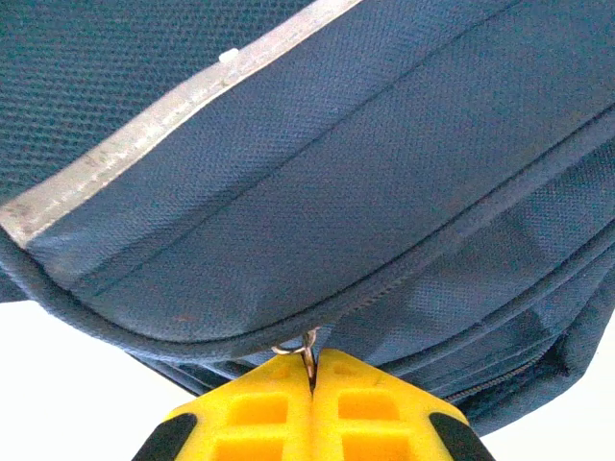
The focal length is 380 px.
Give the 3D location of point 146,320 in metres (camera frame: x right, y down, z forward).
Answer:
(-0.033, 0.018, 0.075)

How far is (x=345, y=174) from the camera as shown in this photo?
7.3cm

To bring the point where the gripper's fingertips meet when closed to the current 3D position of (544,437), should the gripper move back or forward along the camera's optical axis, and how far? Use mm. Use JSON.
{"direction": "forward", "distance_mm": 110}

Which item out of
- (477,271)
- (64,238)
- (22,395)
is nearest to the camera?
(64,238)

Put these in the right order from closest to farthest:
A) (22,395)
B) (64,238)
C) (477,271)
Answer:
(64,238) < (477,271) < (22,395)

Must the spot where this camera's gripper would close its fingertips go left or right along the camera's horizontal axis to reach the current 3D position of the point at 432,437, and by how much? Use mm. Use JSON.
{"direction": "right", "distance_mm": 18}

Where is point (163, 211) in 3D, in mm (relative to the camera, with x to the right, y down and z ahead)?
(-27, -4, 71)

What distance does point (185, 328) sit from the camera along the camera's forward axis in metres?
0.076

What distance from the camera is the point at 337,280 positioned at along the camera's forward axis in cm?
7.7

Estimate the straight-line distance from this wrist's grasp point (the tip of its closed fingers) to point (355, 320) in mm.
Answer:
18

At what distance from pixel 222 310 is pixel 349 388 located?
29 millimetres

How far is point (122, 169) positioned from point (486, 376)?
14.3cm

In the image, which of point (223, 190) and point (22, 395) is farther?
point (22, 395)

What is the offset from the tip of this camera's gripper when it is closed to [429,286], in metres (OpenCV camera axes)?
(0.030, -0.021, 0.004)

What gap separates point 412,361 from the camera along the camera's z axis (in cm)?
11.0

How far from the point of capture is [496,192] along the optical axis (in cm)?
7.6

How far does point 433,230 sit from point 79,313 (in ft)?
0.236

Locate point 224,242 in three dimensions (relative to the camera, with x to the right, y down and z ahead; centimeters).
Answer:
(-1.7, 0.2, 7.4)

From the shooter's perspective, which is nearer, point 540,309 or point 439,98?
point 439,98

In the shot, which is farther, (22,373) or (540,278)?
(22,373)

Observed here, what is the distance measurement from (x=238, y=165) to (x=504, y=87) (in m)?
0.054

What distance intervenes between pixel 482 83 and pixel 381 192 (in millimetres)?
29

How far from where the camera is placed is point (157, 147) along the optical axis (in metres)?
0.071

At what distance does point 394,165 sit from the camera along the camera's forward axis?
74mm

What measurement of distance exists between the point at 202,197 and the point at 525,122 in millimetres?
65

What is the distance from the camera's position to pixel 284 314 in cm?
7.7

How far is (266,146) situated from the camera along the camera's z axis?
70mm
